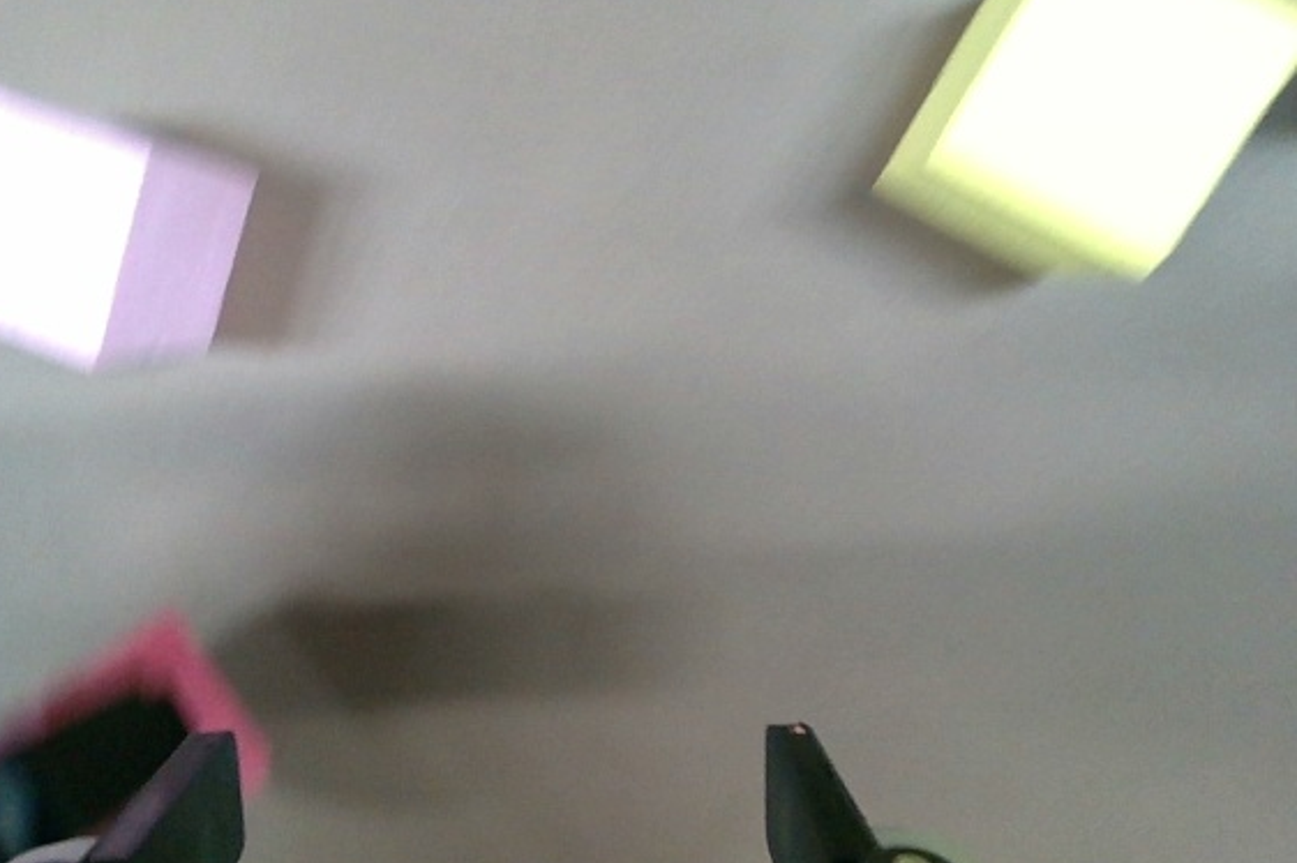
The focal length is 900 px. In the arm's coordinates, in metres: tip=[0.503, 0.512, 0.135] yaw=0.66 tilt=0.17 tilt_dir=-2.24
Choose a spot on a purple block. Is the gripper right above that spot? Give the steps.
Purple block: at (79, 238)
Going straight down, the gripper lands at: (593, 531)
Error right in the picture: about -0.118 m
Error up in the picture: about 0.096 m
Picture right, in the arm's axes = (cos(yaw), sin(yaw)) = (cos(0.66), sin(0.66)) = (0.790, 0.613)
Picture up, in the arm's axes = (-sin(yaw), cos(yaw)) = (-0.613, 0.790)
Move = error right * picture right + error up * picture up = -0.118 * (0.790, 0.613) + 0.096 * (-0.613, 0.790) = (-0.152, 0.004) m
Goal = tip + move = (0.503, 0.512) + (-0.152, 0.004) = (0.351, 0.516) m
Length of the move = sqrt((-0.152)^2 + 0.004^2) = 0.152 m
Lined up (within 0.02 m)? 0.152 >= 0.02, so no
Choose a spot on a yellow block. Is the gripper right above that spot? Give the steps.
Yellow block: at (1120, 65)
Going straight down, the gripper lands at: (593, 531)
Error right in the picture: about 0.129 m
Error up in the picture: about 0.130 m
Picture right, in the arm's axes = (cos(yaw), sin(yaw)) = (cos(0.66), sin(0.66)) = (0.790, 0.613)
Picture up, in the arm's axes = (-sin(yaw), cos(yaw)) = (-0.613, 0.790)
Move = error right * picture right + error up * picture up = 0.129 * (0.790, 0.613) + 0.130 * (-0.613, 0.790) = (0.022, 0.182) m
Goal = tip + move = (0.503, 0.512) + (0.022, 0.182) = (0.525, 0.694) m
Length of the move = sqrt(0.022^2 + 0.182^2) = 0.183 m
Lined up (within 0.02 m)? 0.183 >= 0.02, so no
